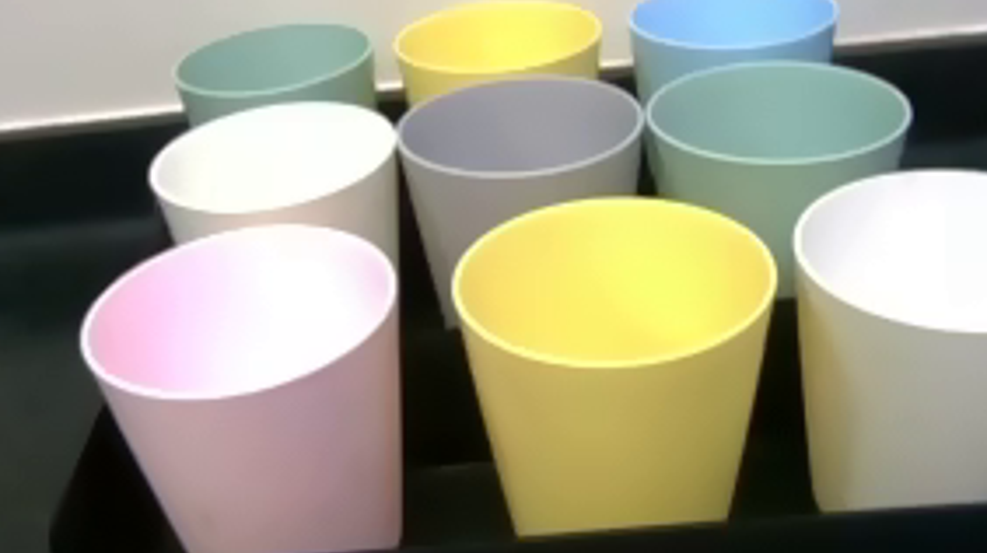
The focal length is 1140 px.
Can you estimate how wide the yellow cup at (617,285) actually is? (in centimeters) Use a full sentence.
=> The estimated width of the yellow cup at (617,285) is 7.7 centimeters.
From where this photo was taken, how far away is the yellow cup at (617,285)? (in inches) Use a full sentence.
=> From the lens, the yellow cup at (617,285) is about 14.4 inches away.
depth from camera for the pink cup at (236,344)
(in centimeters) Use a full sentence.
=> From the viewpoint of this photo, the pink cup at (236,344) is 35.8 centimeters away.
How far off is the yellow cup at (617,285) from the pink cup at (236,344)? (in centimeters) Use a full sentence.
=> The pink cup at (236,344) and the yellow cup at (617,285) sit about 12.3 centimeters from each other.
